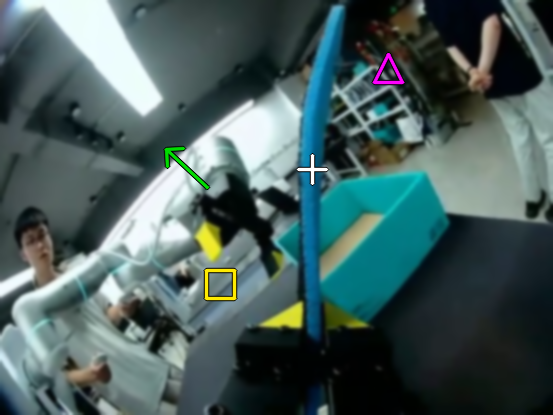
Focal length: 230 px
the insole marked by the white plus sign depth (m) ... 0.07
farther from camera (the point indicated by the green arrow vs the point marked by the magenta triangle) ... point indicated by the green arrow
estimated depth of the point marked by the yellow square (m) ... 1.35
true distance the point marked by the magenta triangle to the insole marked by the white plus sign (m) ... 3.20
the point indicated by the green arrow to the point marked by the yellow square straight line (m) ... 4.12
